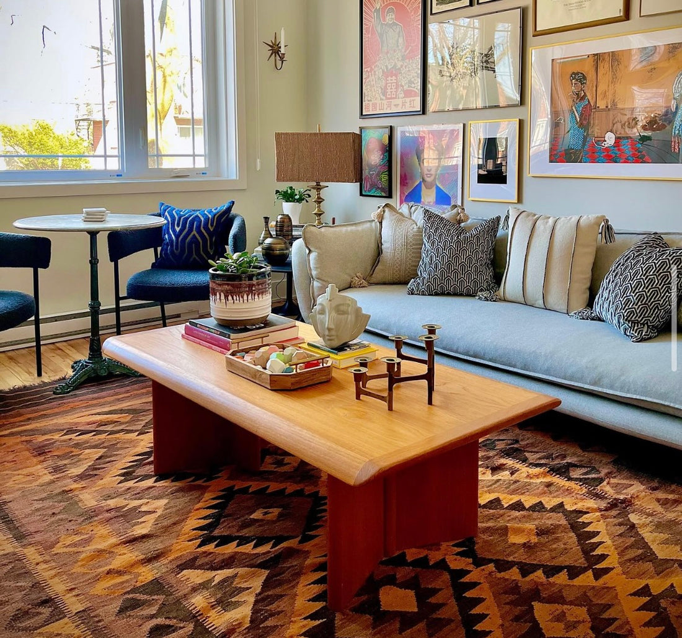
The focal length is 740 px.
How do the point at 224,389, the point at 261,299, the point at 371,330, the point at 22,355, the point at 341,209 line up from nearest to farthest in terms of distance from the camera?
the point at 224,389
the point at 261,299
the point at 371,330
the point at 22,355
the point at 341,209

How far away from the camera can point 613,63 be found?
3.40 m

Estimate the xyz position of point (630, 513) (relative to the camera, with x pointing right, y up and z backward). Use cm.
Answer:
(89, -60, -230)

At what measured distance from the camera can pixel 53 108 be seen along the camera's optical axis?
4.30 meters

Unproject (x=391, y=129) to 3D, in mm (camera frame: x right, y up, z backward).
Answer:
(314, 1177, -4609)

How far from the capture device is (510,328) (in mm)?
2957

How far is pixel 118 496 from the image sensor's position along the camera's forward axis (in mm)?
2428

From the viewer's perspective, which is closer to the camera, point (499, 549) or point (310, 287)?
point (499, 549)

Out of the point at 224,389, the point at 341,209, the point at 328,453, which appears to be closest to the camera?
the point at 328,453

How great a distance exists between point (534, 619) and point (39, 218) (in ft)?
10.0

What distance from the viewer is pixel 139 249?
409 centimetres

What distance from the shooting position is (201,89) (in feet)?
16.2

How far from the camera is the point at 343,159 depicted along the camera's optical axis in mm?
4430

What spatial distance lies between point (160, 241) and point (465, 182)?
1763 millimetres

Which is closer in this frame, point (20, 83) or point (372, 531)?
point (372, 531)

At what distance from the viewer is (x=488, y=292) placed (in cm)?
347

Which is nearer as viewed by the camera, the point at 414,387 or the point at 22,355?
the point at 414,387

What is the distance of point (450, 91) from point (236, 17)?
1572mm

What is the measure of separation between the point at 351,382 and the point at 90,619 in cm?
92

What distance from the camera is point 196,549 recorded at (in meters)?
2.10

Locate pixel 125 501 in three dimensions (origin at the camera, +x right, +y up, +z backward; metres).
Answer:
(-0.69, -0.59, -2.39)

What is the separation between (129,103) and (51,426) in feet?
7.57

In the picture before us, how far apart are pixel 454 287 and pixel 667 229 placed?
97cm
